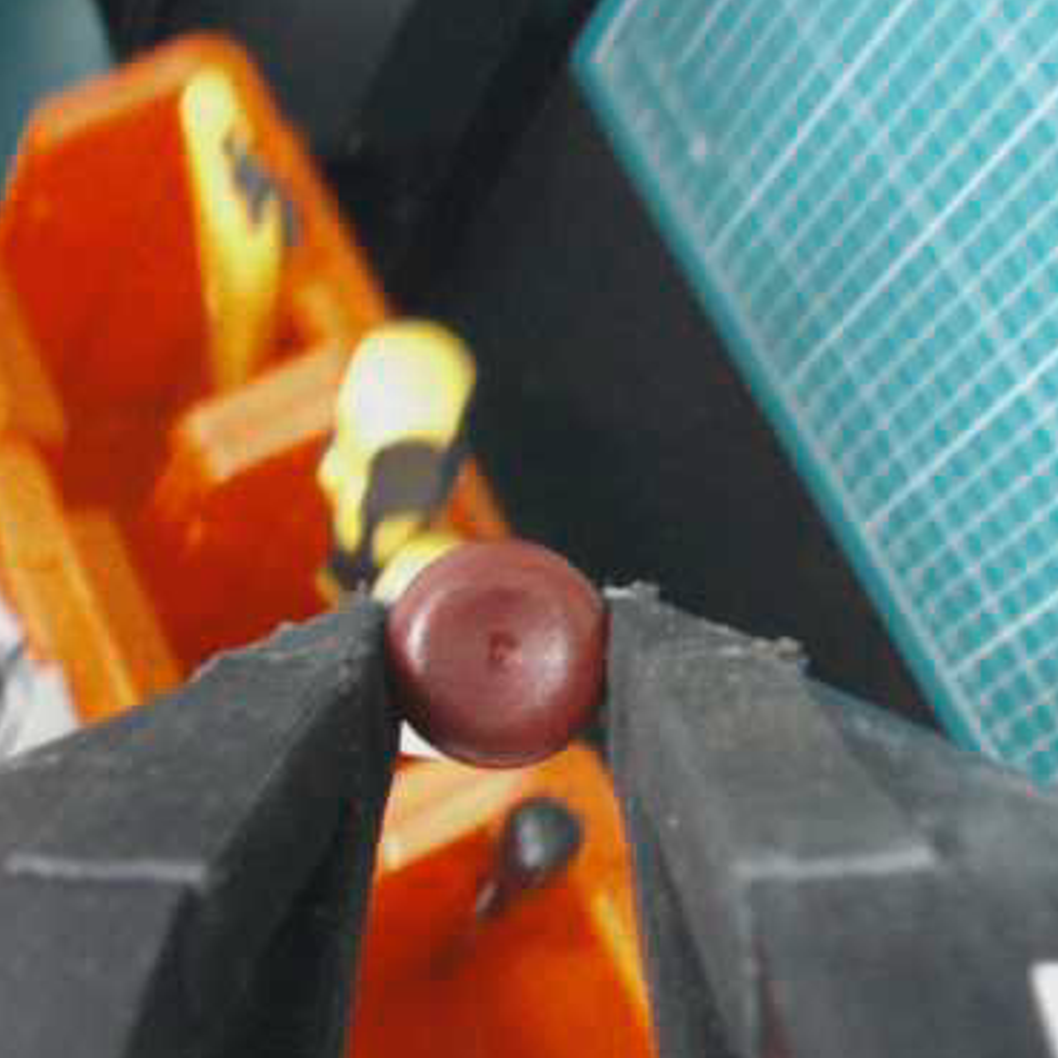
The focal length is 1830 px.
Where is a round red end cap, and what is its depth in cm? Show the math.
Position in the image: (494, 655)
Edge pixels: (497, 543), (497, 766)
Size in the image = 766 - 543 = 223 px
Physical size: about 1.9 cm
Distance from the camera = focal length * physical size / size in the image = 1830 * 1.9 / 223 = 15.6 cm
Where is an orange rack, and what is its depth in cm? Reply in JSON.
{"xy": [141, 253], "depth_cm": 53.0}
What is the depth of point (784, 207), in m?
0.541
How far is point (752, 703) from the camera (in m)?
0.112
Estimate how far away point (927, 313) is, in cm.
50.3
